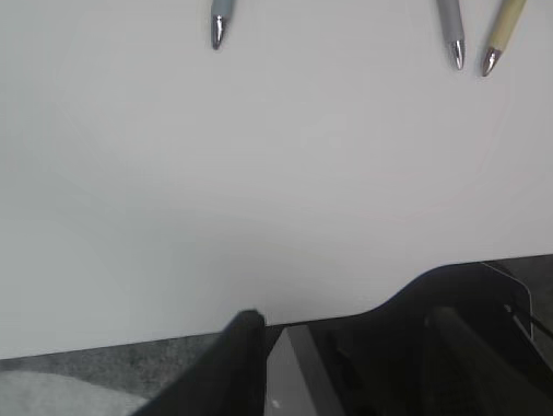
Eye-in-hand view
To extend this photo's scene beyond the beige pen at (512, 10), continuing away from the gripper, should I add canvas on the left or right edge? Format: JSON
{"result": "right"}
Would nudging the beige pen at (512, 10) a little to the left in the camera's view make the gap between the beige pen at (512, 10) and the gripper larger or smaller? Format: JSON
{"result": "smaller"}
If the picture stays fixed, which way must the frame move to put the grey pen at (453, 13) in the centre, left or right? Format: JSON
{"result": "right"}
